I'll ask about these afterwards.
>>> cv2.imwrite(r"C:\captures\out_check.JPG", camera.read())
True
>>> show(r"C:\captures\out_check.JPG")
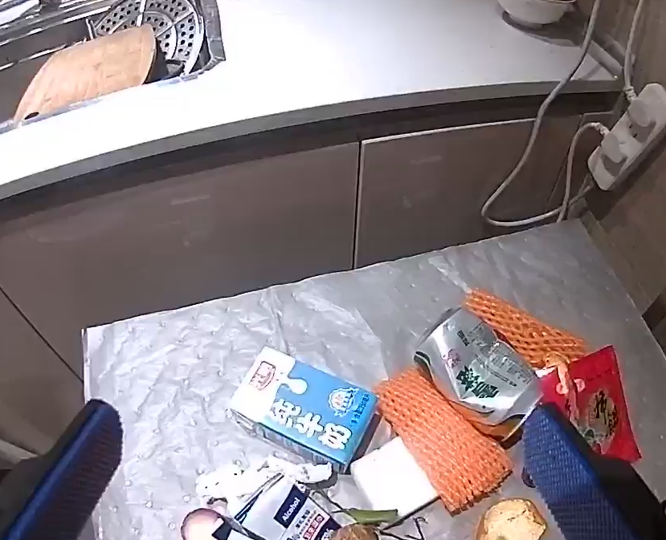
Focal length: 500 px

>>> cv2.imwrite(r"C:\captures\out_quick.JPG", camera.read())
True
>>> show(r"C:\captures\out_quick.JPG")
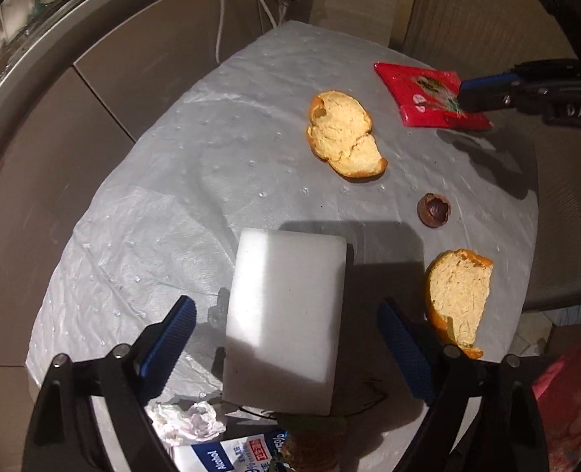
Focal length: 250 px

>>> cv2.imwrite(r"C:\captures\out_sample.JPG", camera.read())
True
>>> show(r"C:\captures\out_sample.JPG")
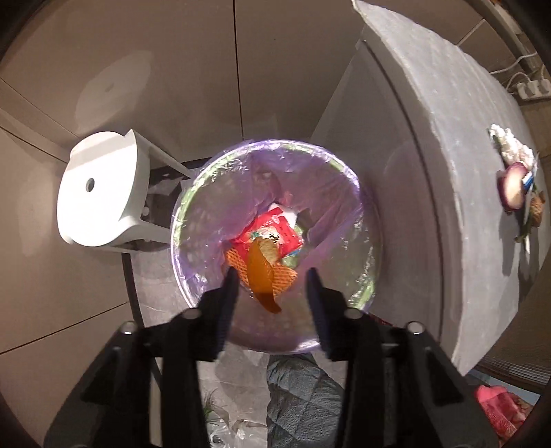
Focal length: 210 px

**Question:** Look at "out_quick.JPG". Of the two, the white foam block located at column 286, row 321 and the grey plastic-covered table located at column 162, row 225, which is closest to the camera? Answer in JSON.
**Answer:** {"result": "white foam block"}

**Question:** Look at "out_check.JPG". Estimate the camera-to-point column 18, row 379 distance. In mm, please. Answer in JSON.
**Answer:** {"result_mm": 652}

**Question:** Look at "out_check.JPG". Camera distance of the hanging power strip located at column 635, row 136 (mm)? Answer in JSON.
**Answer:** {"result_mm": 487}

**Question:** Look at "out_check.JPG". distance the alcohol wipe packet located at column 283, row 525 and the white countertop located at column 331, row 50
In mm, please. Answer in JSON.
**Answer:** {"result_mm": 469}

